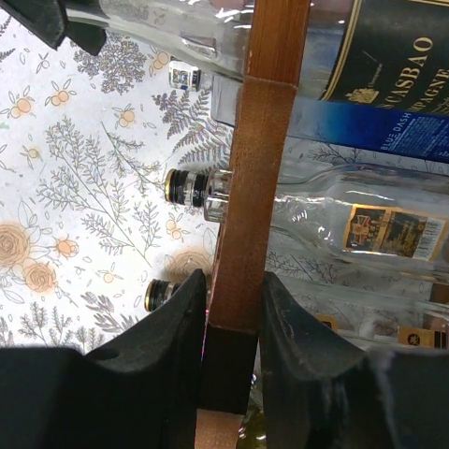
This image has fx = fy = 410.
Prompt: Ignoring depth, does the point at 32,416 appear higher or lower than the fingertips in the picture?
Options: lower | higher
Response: lower

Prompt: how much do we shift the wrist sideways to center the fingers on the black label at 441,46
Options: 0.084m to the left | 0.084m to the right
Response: 0.084m to the right

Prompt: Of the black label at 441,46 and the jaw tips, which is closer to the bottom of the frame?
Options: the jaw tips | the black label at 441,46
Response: the jaw tips

